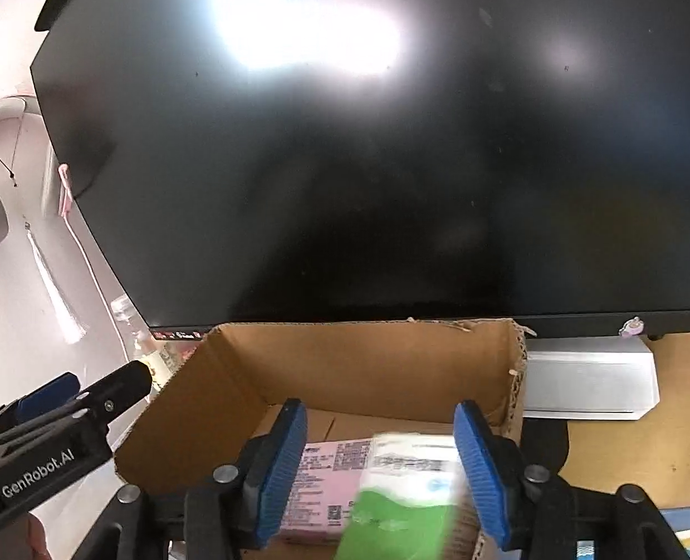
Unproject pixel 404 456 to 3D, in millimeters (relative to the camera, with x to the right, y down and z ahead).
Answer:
(25, 76, 132)

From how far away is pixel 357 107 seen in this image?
0.488 ft

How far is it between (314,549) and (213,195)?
24.1 centimetres

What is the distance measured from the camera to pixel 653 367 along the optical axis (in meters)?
0.157

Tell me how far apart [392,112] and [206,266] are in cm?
17.8

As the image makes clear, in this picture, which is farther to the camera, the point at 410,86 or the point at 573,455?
the point at 573,455

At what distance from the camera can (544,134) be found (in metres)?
0.124

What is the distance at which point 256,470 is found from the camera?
73 mm

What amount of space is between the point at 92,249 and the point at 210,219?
0.239 m

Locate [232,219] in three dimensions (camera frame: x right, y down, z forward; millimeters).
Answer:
(-74, -41, 214)

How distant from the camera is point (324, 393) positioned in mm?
272

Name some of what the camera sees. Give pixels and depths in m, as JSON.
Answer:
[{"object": "counter", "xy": [632, 462], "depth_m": 0.153}, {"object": "large black monitor", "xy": [438, 172], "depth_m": 0.155}, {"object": "pink packet", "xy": [326, 484], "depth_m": 0.182}]

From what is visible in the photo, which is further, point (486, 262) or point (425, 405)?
point (425, 405)

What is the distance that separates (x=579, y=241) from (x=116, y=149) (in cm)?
31.6

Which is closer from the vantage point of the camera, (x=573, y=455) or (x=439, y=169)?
(x=439, y=169)

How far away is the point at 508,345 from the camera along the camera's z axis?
17.9 cm

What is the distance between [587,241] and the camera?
0.465 ft

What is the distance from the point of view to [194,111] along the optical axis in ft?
0.576
